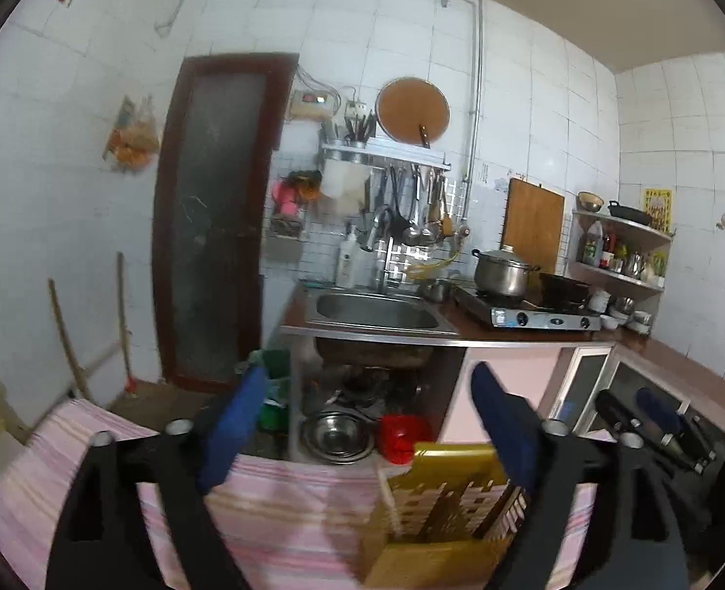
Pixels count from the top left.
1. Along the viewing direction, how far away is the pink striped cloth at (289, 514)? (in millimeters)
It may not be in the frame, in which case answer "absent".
278mm
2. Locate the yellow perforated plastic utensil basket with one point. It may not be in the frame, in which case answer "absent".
(444, 514)
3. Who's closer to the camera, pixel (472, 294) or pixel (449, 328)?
pixel (449, 328)
